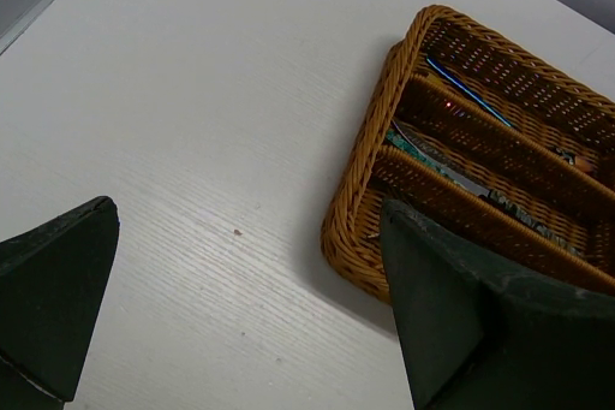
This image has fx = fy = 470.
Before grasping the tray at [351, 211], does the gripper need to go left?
Nope
